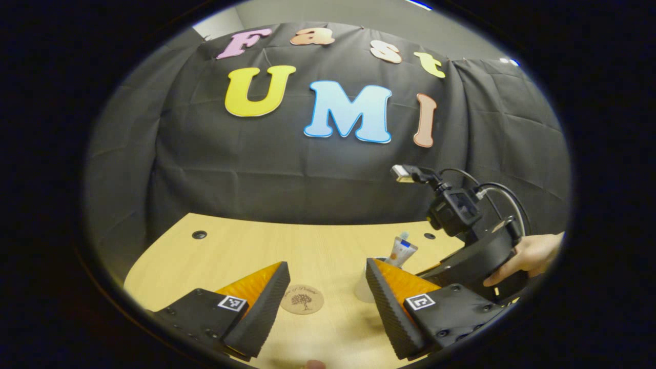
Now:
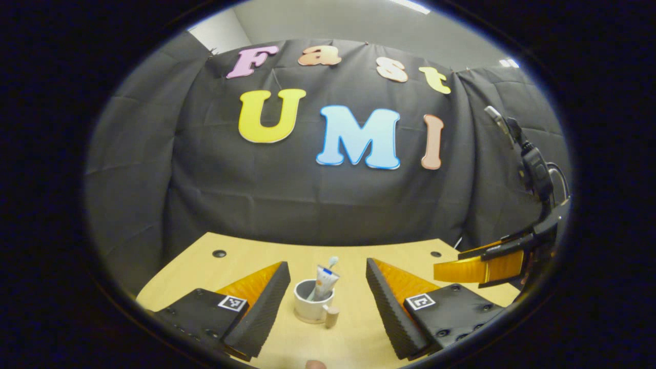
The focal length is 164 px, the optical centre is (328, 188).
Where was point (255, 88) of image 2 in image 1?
[245, 66]
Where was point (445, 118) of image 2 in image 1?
[438, 99]
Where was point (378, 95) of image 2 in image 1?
[371, 72]
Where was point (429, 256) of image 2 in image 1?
[422, 238]
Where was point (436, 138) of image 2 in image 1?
[429, 117]
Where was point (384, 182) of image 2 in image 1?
[375, 156]
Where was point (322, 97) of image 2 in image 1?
[313, 73]
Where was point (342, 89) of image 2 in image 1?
[333, 67]
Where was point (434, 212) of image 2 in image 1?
[426, 192]
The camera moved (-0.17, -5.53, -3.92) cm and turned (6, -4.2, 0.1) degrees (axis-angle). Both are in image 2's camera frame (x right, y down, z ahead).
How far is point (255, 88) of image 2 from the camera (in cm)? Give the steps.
Match in image 1: (245, 66)
Lens distortion: too large to triangulate
Depth ≈ 68.1 cm
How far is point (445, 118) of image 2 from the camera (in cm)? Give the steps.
Match in image 1: (438, 99)
Lens distortion: too large to triangulate
Depth ≈ 75.8 cm
